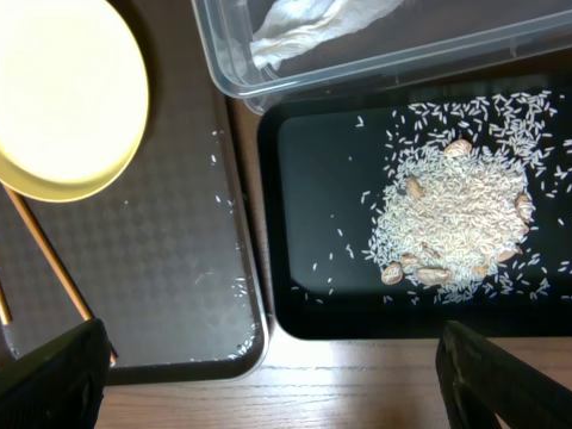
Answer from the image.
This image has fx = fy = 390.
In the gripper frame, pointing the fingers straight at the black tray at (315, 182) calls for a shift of 0.038 meters to the right and 0.041 meters down.
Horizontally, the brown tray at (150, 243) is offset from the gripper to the left.
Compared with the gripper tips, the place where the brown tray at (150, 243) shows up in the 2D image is higher.
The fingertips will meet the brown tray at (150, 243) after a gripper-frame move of 0.110 meters to the left, 0.104 meters down and 0.241 meters forward.
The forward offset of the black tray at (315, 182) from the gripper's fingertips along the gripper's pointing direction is 0.234 meters.
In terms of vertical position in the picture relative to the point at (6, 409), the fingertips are further up.
